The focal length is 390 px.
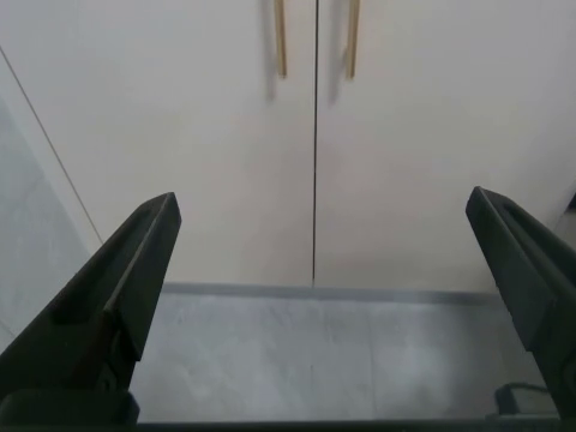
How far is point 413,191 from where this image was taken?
62.1 centimetres

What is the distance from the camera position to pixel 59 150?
0.607m

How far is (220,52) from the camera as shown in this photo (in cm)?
48.4

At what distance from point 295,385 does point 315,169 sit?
466mm

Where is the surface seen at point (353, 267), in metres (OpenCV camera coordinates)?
(0.129, 0.101, 0.771)

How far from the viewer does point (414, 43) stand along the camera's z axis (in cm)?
45.9

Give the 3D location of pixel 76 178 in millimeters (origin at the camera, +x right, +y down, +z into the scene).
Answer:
(-347, -62, 644)

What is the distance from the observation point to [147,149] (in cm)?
59.5

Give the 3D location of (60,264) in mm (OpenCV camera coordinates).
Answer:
(-403, 86, 693)

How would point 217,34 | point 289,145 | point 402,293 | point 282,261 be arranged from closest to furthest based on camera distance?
point 217,34
point 289,145
point 282,261
point 402,293

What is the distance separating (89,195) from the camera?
26.35 inches

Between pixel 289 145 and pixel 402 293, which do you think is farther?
pixel 402 293

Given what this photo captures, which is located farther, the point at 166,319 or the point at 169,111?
the point at 166,319

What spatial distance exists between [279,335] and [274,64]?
60.6cm

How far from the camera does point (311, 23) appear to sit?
451mm

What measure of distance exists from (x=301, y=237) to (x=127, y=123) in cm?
34.3

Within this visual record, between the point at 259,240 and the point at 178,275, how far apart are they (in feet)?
0.695

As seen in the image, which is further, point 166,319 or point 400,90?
point 166,319

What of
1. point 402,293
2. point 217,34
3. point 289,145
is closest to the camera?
point 217,34

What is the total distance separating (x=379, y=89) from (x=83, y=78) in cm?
38.9

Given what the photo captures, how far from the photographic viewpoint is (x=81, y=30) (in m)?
0.476

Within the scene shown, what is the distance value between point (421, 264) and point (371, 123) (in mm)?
340

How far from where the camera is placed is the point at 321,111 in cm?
53.2
